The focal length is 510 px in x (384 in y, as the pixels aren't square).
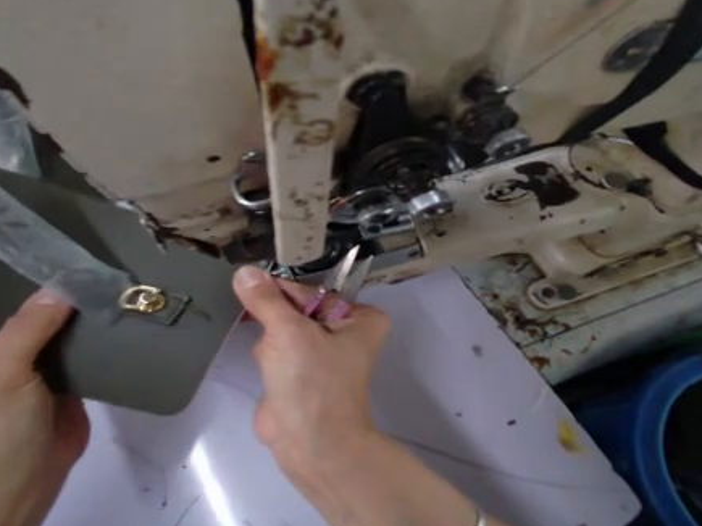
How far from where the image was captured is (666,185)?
1.022 ft

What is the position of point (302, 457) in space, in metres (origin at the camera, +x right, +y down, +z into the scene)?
(-0.020, 0.111, 0.242)

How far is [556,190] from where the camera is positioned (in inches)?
13.09

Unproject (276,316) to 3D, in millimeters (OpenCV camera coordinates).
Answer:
(-35, 32, 256)

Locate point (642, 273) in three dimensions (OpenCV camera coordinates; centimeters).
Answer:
(27.5, 1.3, 45.7)

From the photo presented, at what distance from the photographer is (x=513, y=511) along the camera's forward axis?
0.375m

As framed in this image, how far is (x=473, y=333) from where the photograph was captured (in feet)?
1.388

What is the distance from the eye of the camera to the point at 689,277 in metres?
0.466

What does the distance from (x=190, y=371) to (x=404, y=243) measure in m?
0.146

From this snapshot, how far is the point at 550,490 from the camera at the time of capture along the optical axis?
1.253ft

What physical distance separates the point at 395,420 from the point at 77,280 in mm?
258

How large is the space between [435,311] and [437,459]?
0.140 metres

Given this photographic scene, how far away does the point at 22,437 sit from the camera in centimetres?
23.8

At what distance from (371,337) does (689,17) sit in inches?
8.61

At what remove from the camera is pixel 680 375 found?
1.323 feet

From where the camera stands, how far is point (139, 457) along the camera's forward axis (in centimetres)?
38.8

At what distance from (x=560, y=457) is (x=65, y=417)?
32.6cm
